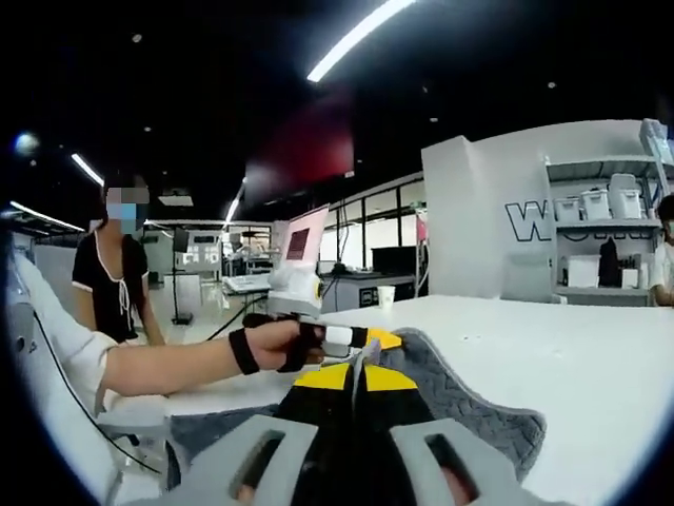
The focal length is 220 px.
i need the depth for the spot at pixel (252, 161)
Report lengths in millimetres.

around 888 millimetres

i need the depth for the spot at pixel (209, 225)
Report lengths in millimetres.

around 5568 millimetres

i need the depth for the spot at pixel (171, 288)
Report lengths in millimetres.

around 2717 millimetres

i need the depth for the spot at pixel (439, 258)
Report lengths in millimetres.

around 2648 millimetres

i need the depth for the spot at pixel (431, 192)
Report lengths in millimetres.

around 2718 millimetres

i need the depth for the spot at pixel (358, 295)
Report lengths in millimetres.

around 2360 millimetres

